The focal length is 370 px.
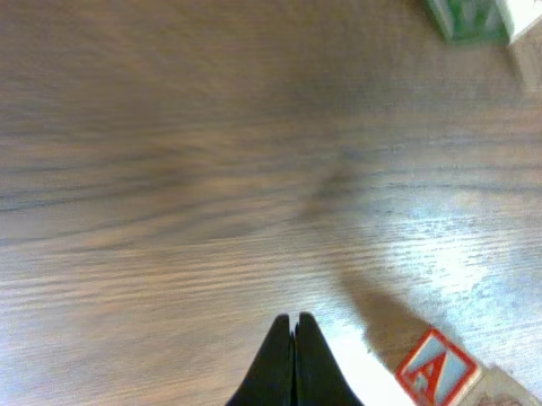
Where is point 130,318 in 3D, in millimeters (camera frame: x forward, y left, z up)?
(130, 48, -40)

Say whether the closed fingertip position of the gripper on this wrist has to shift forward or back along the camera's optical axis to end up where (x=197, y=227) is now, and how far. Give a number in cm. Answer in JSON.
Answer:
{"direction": "forward", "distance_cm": 3.2}

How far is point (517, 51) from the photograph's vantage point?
136mm

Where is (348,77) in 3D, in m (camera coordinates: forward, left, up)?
(0.127, -0.027, 0.044)

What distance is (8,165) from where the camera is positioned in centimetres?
11.0

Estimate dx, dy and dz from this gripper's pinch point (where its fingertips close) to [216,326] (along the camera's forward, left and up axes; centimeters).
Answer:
(4.3, 2.6, -1.2)

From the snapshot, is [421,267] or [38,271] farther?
[421,267]

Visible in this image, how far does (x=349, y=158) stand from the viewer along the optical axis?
13.4 cm

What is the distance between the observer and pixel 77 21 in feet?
0.35

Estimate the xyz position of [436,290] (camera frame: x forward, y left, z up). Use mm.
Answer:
(159, -74, -39)

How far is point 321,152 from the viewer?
5.16 inches

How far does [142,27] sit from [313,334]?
0.319 feet

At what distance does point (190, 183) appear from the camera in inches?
4.85

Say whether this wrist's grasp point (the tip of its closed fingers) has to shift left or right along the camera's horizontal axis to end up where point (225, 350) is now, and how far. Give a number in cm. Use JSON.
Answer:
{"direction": "left", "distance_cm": 2.3}

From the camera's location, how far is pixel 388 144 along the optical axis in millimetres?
136

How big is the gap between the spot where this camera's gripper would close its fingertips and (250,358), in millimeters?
58

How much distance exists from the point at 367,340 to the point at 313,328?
86 mm

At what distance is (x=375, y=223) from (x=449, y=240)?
0.127ft

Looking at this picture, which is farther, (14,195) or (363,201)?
(363,201)

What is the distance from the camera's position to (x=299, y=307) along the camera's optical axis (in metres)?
0.14

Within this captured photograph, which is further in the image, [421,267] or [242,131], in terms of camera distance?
[421,267]

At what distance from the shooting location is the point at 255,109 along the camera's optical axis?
0.401ft

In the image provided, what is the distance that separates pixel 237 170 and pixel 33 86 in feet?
0.20

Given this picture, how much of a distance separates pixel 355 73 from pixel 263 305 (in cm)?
9.1

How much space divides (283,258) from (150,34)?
86 mm
